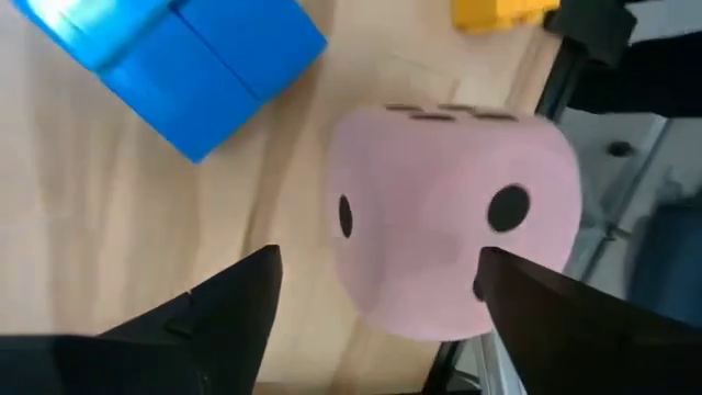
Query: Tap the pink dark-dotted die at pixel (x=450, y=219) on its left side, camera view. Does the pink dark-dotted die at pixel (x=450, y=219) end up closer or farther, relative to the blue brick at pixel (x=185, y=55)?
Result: Farther.
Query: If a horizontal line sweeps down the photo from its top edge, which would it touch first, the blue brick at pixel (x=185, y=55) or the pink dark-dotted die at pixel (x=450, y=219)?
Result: The blue brick.
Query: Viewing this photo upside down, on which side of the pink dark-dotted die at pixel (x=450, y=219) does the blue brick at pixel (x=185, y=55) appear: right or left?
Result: Right.
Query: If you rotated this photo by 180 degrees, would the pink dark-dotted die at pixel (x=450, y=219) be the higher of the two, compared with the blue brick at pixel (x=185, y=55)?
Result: Yes.
